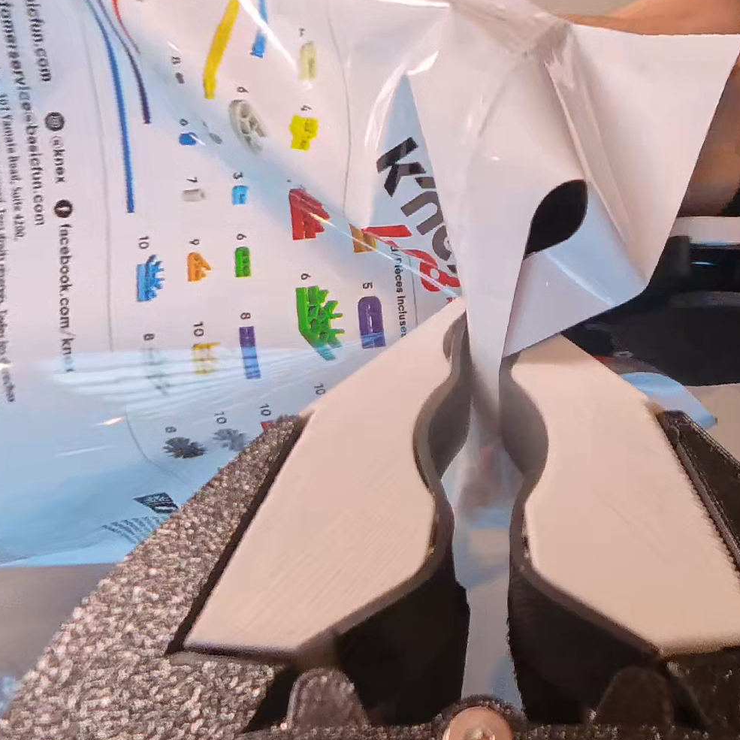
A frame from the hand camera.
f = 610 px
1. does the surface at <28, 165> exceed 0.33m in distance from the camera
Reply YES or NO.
NO
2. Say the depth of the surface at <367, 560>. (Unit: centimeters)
7.5cm
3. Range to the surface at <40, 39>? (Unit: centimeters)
15.9cm
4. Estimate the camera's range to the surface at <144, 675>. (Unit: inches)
2.7in
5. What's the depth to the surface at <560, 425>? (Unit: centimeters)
9.1cm
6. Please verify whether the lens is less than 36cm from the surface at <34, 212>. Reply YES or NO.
YES
